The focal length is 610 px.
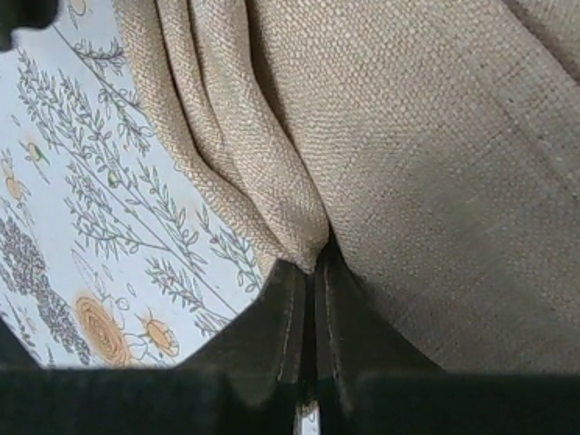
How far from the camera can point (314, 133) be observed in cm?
11.8

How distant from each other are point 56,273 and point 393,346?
0.24 metres

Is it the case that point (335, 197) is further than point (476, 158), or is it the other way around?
point (335, 197)

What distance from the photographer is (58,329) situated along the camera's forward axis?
1.072 feet

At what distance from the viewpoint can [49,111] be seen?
8.97 inches

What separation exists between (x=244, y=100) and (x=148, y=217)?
3.96 inches

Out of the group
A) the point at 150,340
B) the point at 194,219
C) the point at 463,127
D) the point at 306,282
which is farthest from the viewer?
the point at 150,340

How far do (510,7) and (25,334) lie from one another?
0.35m

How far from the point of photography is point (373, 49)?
102 mm

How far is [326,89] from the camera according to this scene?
0.11 meters

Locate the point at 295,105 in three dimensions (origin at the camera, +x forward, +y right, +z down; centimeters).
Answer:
(11.9, 0.1, -2.2)

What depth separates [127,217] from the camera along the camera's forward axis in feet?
0.72

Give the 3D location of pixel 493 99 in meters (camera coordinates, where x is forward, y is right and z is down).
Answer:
(0.093, 0.032, -0.018)

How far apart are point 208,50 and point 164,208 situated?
0.09 metres

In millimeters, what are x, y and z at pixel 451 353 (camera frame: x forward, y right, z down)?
(121, 32, 27)

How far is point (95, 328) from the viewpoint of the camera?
0.29 meters

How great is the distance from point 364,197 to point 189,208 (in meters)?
0.09

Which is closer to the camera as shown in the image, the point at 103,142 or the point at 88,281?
the point at 103,142

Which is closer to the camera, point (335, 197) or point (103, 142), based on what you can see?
point (335, 197)

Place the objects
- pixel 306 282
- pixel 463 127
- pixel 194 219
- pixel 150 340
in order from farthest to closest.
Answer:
pixel 150 340 > pixel 194 219 > pixel 306 282 > pixel 463 127

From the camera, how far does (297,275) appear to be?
0.12 meters

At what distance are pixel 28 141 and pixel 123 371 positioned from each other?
239mm

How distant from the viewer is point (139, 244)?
0.22 m
